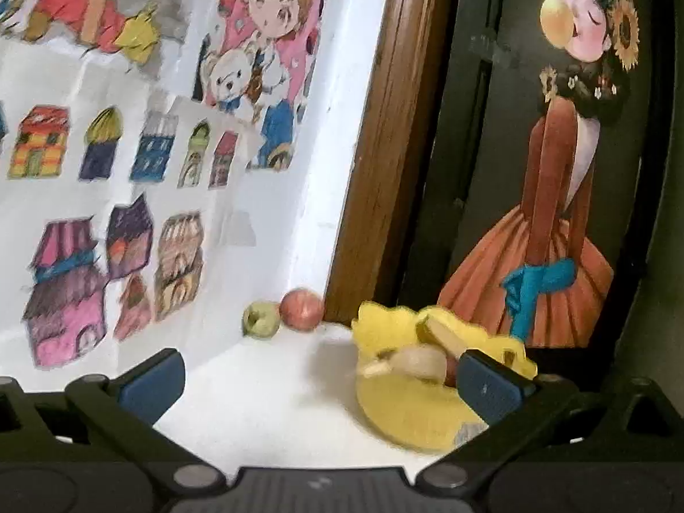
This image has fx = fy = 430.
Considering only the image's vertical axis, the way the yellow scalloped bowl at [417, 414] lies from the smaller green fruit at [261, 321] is down.
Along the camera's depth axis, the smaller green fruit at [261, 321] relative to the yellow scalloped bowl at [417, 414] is farther.
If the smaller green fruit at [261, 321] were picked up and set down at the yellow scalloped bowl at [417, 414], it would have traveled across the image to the right.
